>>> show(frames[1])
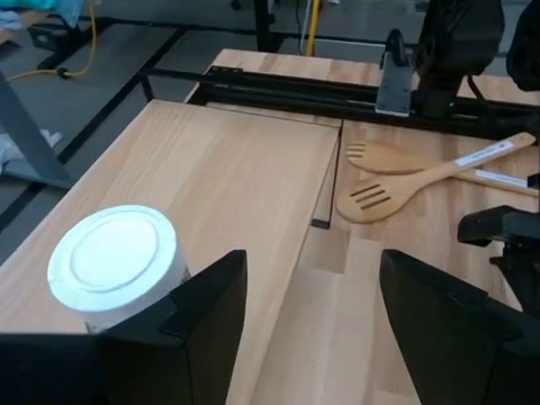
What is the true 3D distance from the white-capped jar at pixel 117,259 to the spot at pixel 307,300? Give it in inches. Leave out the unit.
11.3

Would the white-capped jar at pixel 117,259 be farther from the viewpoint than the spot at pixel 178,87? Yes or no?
no

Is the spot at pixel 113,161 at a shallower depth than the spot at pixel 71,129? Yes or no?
yes

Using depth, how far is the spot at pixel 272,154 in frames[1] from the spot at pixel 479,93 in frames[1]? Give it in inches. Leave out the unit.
16.6

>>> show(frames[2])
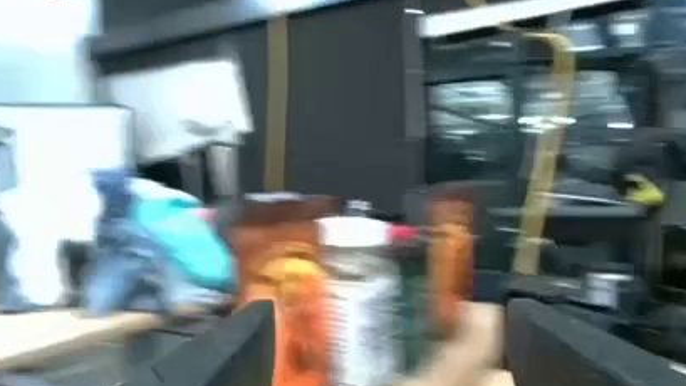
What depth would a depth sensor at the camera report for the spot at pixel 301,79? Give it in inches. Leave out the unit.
134.4

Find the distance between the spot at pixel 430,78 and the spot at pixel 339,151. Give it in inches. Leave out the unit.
27.5

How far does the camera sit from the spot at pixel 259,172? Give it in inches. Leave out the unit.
145.0

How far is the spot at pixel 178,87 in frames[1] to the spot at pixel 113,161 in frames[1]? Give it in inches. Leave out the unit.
79.6

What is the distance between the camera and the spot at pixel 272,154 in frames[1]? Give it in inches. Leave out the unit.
12.4

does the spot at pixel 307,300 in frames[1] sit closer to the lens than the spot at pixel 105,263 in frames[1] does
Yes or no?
no

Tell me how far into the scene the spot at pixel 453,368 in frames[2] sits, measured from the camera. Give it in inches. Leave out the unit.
14.5

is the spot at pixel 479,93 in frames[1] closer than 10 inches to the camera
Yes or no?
no

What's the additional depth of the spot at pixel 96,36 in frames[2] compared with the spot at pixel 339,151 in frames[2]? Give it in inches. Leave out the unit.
31.2

